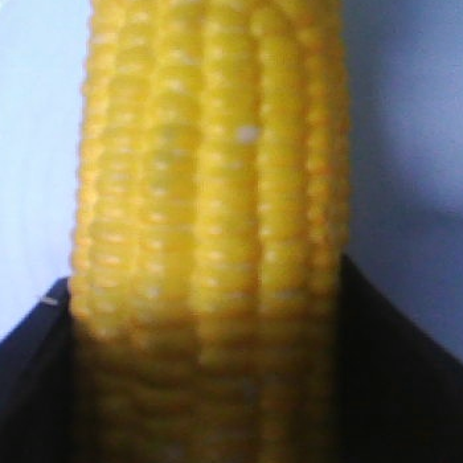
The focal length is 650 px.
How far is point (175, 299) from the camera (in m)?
0.088
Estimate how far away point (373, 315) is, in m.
0.091
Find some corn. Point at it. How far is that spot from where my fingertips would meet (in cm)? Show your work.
Where the fingertips would meet: pixel (213, 323), depth ≈ 11.7 cm
Corn: pixel (210, 232), depth ≈ 8.9 cm
Forward = object depth − fingertip depth = 8.9 − 11.7 = -2.8 cm
Right of the fingertips ≈ -0.1 cm
Down from the fingertips ≈ -2.0 cm
Straight-line distance = √(forward² + right² + down²) = √((-2.8)² + (-0.1)² + (-2.0)²) = 3.4 cm
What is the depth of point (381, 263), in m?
0.137
